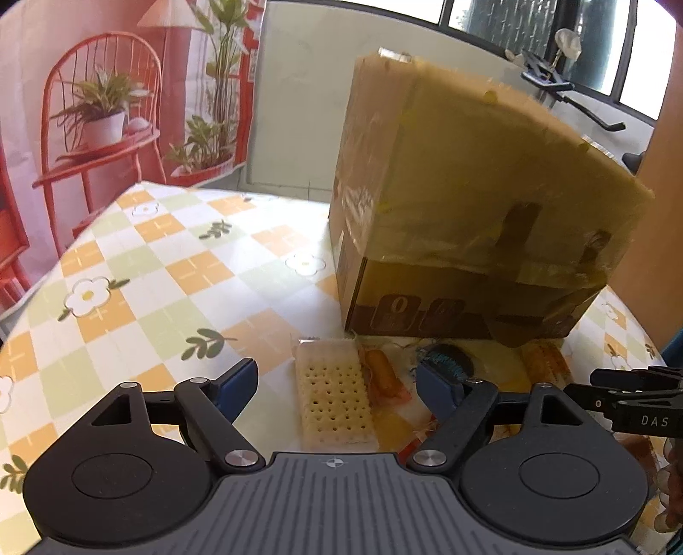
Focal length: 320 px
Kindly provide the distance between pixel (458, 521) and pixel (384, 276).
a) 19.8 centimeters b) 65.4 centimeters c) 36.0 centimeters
a) 19.8 centimeters
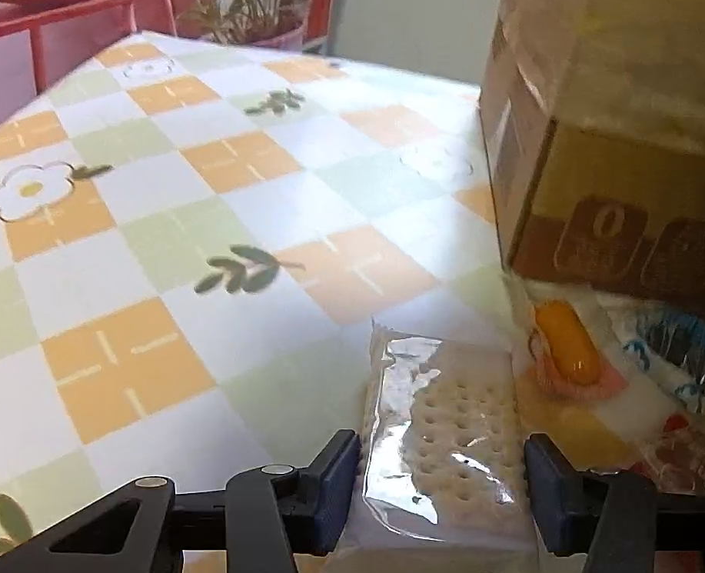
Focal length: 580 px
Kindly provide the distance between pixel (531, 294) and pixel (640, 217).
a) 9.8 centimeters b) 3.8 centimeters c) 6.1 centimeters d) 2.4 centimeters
c) 6.1 centimeters
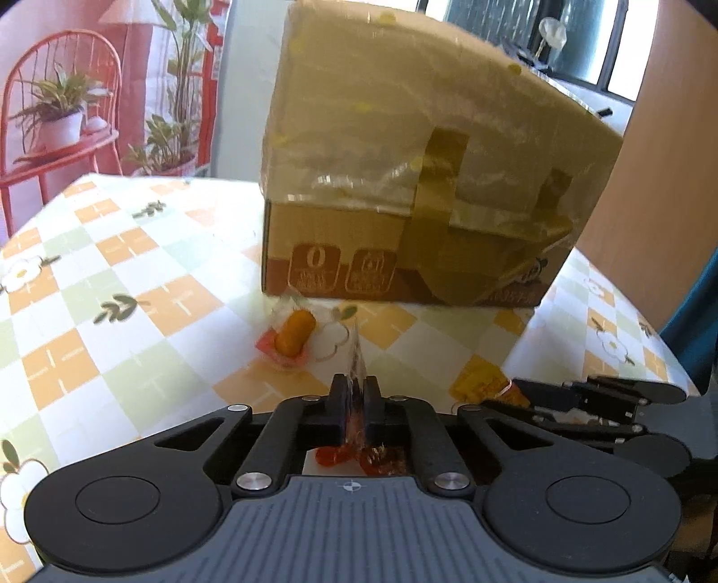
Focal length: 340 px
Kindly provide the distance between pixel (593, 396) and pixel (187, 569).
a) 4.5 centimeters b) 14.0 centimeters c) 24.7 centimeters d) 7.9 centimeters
c) 24.7 centimeters
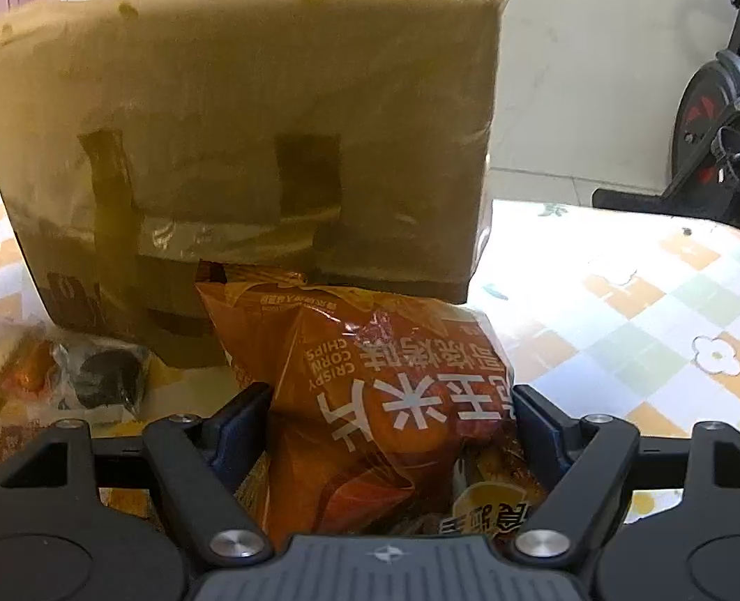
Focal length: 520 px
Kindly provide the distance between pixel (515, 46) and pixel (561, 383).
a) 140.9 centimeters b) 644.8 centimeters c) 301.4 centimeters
a) 140.9 centimeters
